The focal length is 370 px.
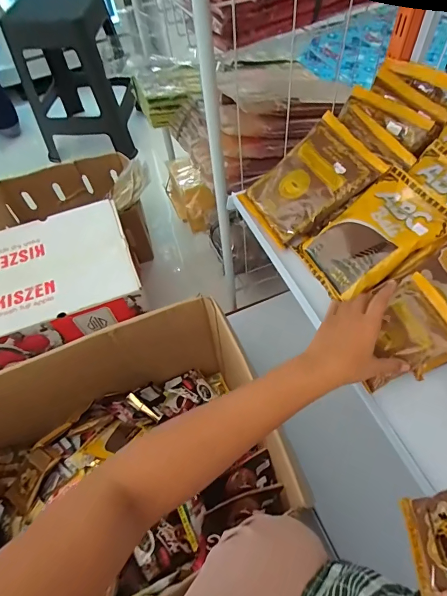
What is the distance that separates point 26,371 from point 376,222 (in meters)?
0.622

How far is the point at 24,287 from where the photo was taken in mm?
827

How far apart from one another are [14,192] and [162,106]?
0.614m

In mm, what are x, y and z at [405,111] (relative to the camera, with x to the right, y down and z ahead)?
(265, -270, 540)

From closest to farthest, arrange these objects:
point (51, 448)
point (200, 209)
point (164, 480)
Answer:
point (164, 480)
point (51, 448)
point (200, 209)

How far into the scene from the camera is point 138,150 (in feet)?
4.919

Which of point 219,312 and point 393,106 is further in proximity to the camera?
point 219,312

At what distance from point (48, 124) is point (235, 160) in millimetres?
1139

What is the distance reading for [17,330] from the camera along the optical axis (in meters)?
0.758

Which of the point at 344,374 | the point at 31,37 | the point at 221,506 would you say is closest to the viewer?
the point at 344,374

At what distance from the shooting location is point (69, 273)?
0.851 meters

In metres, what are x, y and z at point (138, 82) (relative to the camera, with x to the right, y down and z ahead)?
(-0.189, -0.479, 0.847)

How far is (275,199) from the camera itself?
0.574 meters

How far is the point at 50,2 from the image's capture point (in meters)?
1.156

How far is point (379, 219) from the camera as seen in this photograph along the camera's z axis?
19.57 inches

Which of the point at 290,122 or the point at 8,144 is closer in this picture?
the point at 290,122

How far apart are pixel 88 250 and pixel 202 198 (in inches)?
12.73

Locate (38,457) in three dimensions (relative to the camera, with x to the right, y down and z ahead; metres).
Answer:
(-0.389, 0.337, 0.775)

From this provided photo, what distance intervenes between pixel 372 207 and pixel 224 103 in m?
0.395

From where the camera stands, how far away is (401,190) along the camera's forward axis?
504 millimetres

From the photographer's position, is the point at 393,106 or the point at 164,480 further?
the point at 393,106

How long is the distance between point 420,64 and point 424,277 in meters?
0.340

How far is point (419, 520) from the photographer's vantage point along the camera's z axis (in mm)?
289
